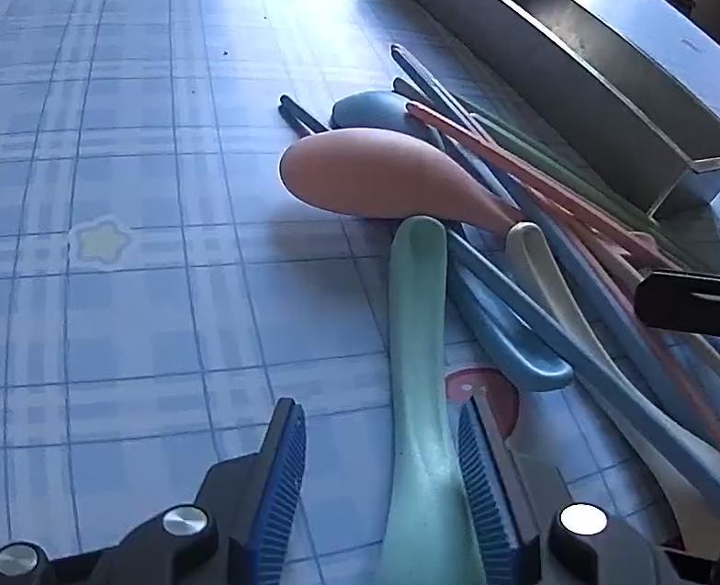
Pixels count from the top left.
How far away from the viewer does the steel utensil tray at (568, 56) sit?
1. 9.6 inches
2. 16.4 inches
Answer:
1.
which is nearer, point (440, 519) or point (564, 282)
1. point (564, 282)
2. point (440, 519)
Answer:
2.
What's the z-distance of the mint green spoon at (430, 515) from the camera?
1. 21.6 inches
2. 4.6 inches
3. 10.0 inches
Answer:
2.
In terms of distance to the camera, which is greater: point (269, 190) or point (331, 466)?
1. point (269, 190)
2. point (331, 466)
Answer:
1.
Range to point (67, 97)?
1. 3.4 inches
2. 35.6 inches
3. 16.3 inches
4. 7.4 inches
Answer:
4.
Estimate depth: point (653, 578).
1. 3.7 inches
2. 2.4 inches
Answer:
2.
